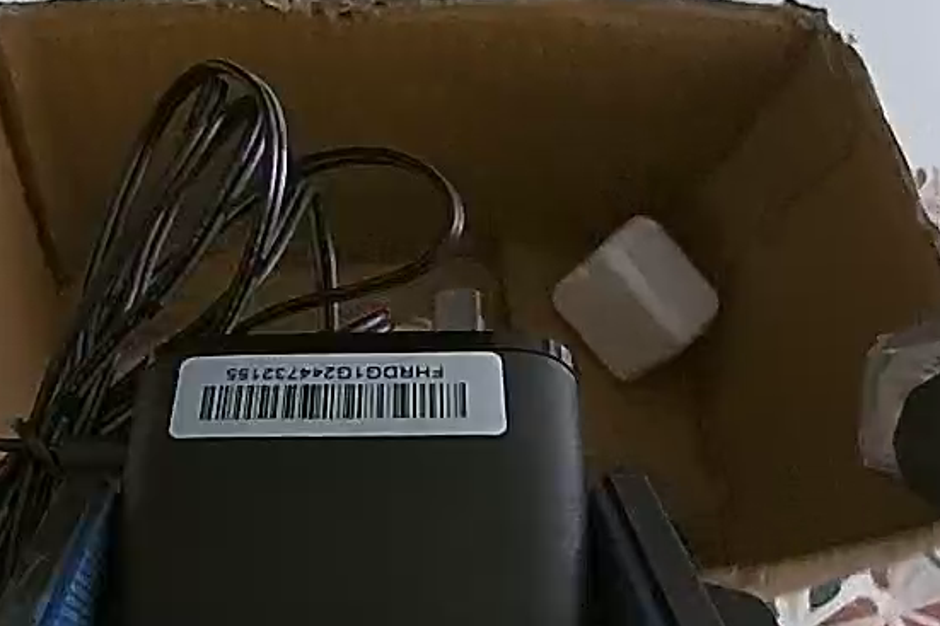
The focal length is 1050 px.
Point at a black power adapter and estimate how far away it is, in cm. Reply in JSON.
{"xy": [357, 526], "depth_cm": 10.4}
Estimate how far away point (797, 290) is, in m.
0.298
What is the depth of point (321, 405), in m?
0.110
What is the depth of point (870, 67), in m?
0.463
